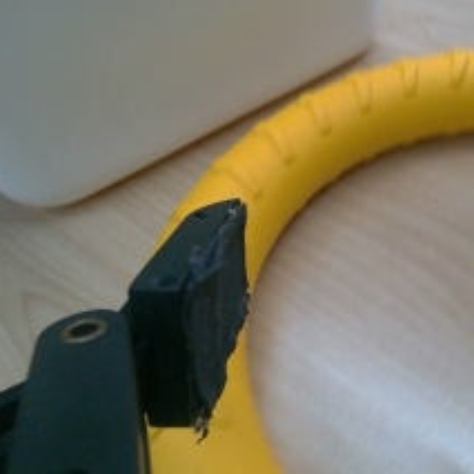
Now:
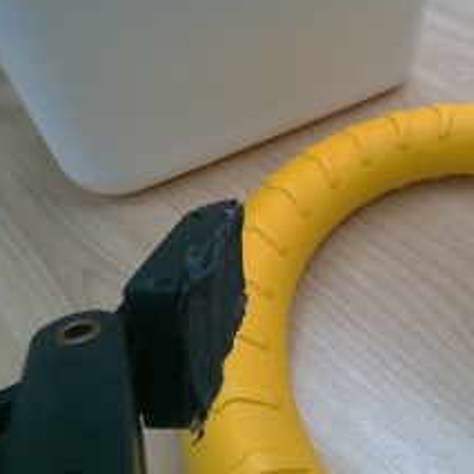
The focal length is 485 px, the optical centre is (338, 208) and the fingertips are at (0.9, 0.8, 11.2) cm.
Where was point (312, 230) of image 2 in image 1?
[270, 213]
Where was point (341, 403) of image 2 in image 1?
[319, 410]
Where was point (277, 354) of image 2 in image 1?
[242, 360]
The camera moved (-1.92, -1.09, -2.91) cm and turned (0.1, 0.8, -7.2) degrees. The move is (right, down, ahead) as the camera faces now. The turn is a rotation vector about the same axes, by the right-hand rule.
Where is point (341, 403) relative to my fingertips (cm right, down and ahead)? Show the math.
Match in image 1: (319, 410)
Lens distortion: small
With the camera's turn undone = (319, 410) rotated by (-0.1, -0.8, 7.2) degrees = (287, 407)
Shift in x = 287 − 341 = -54 px
Pixels from centre = 287 − 338 = -51 px
Depth = (focal length × move right − pixels from centre × move ahead) ÷ shift = (485 × (-1.92) − (-51) × (-2.91)) ÷ (-54) = (-931.2 − 148.41) ÷ (-54) = -1079.61 ÷ (-54) = 20.0 cm
Right of the camera = (x − centre x) × depth ÷ focal length = (341 − 338) × 20.0 ÷ 485 = 0.1 cm
Down from the camera = (y − centre y) × depth ÷ focal length = (403 − 208) × 20.0 ÷ 485 = 8.0 cm
Offset = (right, down, depth) − fingertips = (0.1, 8.0, 20.0) − (0.9, 0.8, 11.2) = (-0.8, 7.2, 8.8) cm
Would closing now pinch that exact spot? no
